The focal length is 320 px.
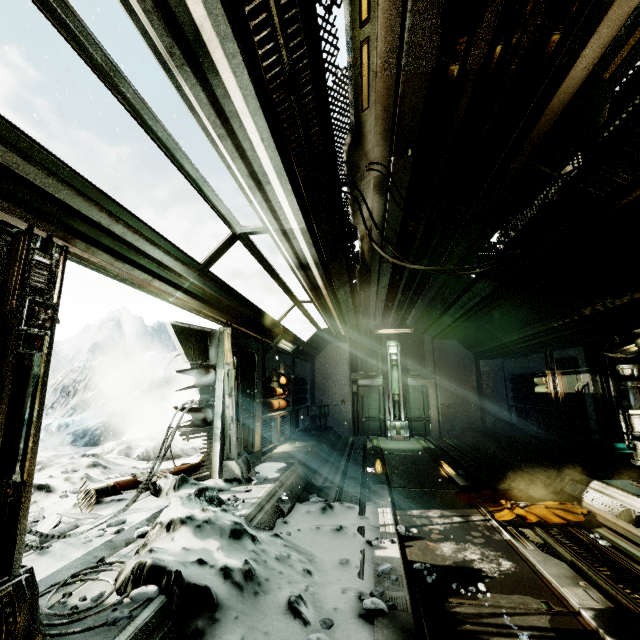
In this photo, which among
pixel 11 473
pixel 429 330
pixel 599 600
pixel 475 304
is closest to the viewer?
pixel 11 473

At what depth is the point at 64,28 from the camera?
1821mm

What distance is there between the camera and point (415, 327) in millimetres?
13500

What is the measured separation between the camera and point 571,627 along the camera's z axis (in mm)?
2738

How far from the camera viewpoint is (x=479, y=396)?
13.2 metres

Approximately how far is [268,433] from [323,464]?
1.67m

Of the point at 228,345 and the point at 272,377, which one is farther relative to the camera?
the point at 272,377

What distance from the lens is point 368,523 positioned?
4.79 metres

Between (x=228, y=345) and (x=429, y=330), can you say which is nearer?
(x=228, y=345)

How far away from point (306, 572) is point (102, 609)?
1.78 meters

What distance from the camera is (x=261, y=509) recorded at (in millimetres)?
4461

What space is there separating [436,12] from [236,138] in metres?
1.89

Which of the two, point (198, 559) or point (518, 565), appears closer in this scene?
point (198, 559)

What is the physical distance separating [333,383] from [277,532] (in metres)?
10.0

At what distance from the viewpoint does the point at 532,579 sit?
11.2ft

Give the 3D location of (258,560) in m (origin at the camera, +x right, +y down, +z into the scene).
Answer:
(-0.60, 2.36, 3.15)

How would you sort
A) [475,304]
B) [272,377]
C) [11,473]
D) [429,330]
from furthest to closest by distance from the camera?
1. [429,330]
2. [272,377]
3. [475,304]
4. [11,473]

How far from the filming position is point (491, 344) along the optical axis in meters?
11.3

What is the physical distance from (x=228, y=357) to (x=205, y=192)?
305cm

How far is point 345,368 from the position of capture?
46.8 ft

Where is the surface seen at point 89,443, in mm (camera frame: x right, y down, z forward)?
(-10827, 5801, 15031)

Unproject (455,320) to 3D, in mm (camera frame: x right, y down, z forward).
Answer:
(4287, 16, 10125)

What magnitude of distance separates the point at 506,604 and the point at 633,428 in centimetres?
383
